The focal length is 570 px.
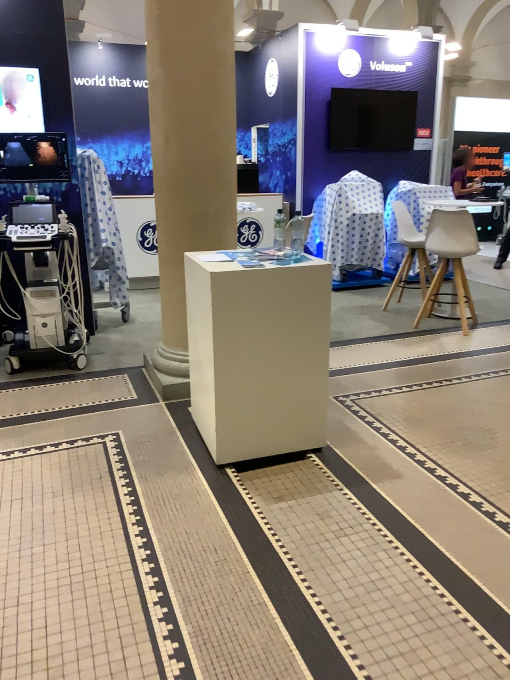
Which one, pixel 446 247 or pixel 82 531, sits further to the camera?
pixel 446 247

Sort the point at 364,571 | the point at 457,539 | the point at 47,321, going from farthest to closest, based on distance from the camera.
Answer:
the point at 47,321
the point at 457,539
the point at 364,571

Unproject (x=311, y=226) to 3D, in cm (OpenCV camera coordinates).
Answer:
(31, -59, 311)

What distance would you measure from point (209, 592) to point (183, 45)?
2.82 m

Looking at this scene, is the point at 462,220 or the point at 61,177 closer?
the point at 61,177

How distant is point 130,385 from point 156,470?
118 centimetres

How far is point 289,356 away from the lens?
2746mm

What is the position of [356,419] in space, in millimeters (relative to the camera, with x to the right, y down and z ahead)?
(598, 511, 3312)

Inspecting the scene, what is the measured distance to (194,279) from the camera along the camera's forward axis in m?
2.87

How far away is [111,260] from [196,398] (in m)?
2.35

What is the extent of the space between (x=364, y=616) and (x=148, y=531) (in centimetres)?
91

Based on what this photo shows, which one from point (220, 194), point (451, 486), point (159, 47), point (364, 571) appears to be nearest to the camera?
point (364, 571)

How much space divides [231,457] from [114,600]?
976 mm

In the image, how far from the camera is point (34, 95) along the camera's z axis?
4.30m

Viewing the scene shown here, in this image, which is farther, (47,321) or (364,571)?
(47,321)

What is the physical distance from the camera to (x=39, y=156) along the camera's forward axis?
4.02 meters

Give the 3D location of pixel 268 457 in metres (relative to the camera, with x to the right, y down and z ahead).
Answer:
(0.07, 0.63, 2.88)

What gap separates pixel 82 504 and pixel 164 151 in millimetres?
2024

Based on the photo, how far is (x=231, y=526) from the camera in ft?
7.68

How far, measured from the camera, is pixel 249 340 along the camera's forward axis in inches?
105

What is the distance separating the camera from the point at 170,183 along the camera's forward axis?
340 centimetres

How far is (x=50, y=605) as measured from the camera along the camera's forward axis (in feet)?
6.29

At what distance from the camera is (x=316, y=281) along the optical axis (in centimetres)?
268
